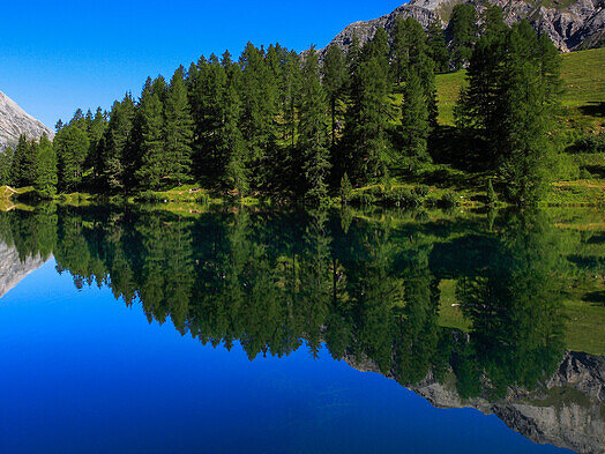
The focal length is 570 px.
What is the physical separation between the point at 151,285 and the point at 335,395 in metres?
14.0

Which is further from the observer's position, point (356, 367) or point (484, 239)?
point (484, 239)

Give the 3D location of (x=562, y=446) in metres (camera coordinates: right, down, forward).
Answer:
(4.53, 3.86, 11.19)

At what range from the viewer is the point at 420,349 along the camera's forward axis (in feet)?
53.3

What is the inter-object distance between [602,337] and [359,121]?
60721 mm

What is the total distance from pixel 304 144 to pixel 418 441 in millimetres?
68939

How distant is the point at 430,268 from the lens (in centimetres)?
2860

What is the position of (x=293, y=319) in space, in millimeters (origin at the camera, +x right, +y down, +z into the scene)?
(-382, 2987, 19093)

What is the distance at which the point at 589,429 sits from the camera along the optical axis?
38.9 ft

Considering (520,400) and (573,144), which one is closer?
(520,400)

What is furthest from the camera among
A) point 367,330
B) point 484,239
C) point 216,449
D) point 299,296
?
point 484,239

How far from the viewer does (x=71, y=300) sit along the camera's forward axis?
2324cm

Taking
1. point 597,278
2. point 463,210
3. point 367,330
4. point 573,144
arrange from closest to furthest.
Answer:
point 367,330 < point 597,278 < point 463,210 < point 573,144

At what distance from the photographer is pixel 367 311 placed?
20113 mm

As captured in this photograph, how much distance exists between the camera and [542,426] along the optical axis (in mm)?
11914

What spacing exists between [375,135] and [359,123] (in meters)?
2.74

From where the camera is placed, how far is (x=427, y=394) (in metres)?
13.4

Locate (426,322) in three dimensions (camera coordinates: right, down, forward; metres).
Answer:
(3.74, 2.92, 18.70)

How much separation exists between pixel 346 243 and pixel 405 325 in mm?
19750

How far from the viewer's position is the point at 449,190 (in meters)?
73.2

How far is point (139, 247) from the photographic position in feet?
122

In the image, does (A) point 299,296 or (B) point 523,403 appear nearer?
(B) point 523,403

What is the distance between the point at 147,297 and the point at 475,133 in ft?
214
